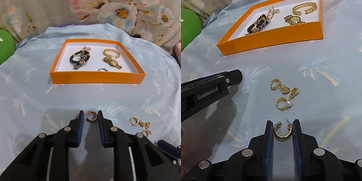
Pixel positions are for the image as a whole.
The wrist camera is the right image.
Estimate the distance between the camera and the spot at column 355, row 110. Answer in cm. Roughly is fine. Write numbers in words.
eleven centimetres
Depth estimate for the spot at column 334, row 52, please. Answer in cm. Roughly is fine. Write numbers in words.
seventeen centimetres
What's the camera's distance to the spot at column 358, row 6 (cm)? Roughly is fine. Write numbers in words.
twenty-two centimetres
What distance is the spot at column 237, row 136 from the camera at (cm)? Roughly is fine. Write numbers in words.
fifteen centimetres
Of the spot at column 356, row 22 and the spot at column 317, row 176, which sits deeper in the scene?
the spot at column 356, row 22
